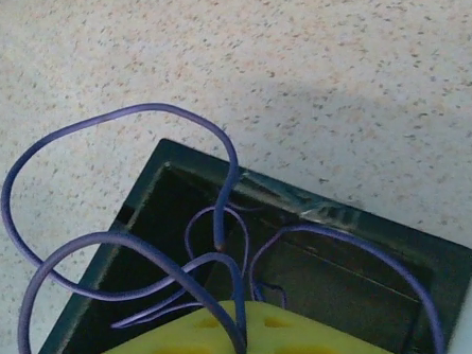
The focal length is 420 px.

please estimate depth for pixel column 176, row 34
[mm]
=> 309 mm.
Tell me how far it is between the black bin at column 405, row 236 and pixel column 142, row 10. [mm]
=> 290 mm.
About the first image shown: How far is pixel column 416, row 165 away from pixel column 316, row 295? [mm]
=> 81 mm.
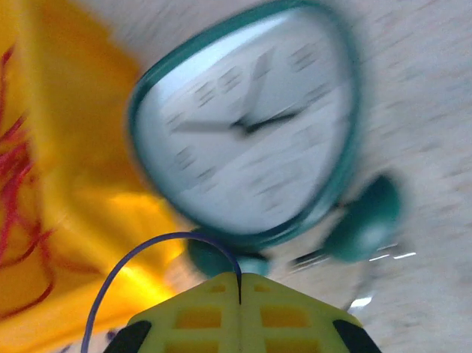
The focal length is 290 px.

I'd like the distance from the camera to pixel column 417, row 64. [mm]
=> 127 mm.
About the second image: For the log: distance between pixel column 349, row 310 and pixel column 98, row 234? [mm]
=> 104 mm.
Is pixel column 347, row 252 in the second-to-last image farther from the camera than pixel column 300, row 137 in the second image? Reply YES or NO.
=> YES.
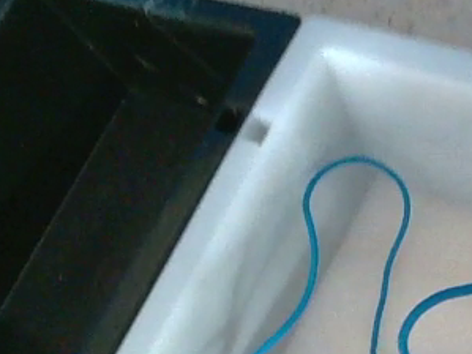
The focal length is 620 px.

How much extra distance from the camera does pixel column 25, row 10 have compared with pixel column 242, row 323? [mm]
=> 42 mm.
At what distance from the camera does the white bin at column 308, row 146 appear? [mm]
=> 166 mm.
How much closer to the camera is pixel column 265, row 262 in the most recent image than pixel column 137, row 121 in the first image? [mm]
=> 114 mm.
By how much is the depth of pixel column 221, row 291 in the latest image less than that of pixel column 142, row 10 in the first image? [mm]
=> 173 mm.
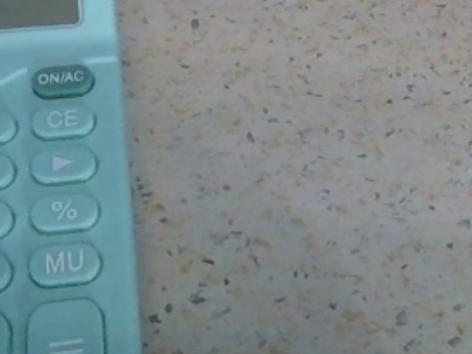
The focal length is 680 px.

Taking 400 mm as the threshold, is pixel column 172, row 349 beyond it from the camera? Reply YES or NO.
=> NO.
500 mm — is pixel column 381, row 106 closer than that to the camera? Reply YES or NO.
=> YES.
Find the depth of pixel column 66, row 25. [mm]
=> 199 mm.
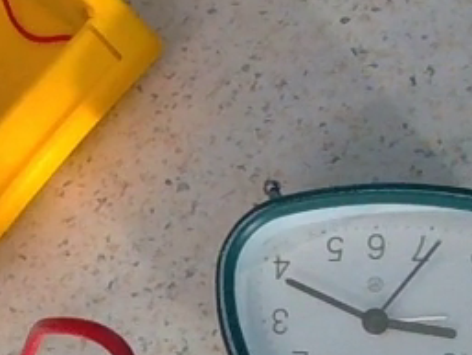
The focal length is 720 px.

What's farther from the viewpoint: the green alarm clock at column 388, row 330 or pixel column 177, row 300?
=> Pixel column 177, row 300.
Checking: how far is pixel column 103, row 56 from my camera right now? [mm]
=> 274 mm.
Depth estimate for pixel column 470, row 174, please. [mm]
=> 247 mm.
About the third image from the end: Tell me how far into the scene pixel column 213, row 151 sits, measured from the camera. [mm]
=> 160 mm.
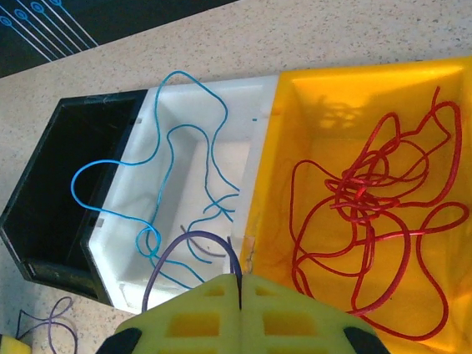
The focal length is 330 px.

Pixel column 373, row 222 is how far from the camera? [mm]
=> 238 mm.
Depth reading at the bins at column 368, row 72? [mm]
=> 203 mm.
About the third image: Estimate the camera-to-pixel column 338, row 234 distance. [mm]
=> 212 mm.
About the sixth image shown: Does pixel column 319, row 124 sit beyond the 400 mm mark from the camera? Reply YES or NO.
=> NO.
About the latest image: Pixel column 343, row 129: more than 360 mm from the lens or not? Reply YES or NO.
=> NO.
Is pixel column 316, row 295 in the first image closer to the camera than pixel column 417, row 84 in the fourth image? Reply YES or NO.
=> YES.
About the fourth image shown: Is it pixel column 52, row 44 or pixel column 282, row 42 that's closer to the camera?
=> Pixel column 52, row 44.
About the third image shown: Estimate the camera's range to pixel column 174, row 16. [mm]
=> 183 mm.
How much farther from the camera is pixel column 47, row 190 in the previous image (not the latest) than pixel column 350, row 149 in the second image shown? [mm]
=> 218 mm.
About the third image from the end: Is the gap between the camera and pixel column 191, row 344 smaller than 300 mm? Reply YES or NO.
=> YES.
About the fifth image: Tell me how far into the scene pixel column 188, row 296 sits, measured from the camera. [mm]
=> 264 mm.
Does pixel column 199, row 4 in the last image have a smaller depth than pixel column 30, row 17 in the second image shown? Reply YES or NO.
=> NO.
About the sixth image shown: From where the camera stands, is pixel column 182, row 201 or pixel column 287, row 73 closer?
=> Pixel column 287, row 73.
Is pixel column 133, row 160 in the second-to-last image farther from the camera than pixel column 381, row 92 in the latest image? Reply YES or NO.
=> YES.
